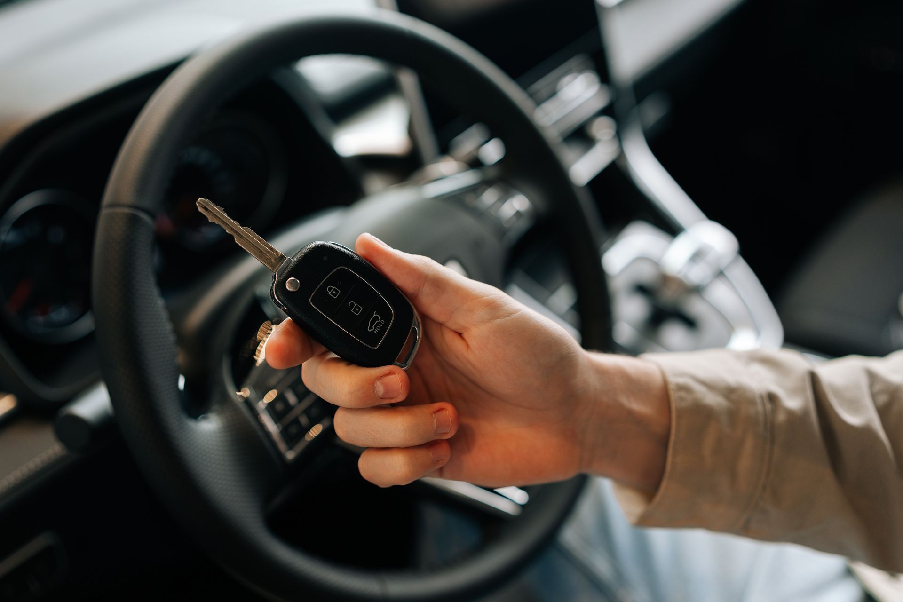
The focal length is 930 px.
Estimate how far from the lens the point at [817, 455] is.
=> About 0.487 m
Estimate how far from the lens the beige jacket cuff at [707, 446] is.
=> About 0.495 m
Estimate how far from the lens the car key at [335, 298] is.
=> About 0.403 m
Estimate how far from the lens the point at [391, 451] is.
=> About 0.429 m
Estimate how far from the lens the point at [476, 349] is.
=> About 0.451 m
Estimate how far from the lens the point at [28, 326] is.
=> About 0.584 m
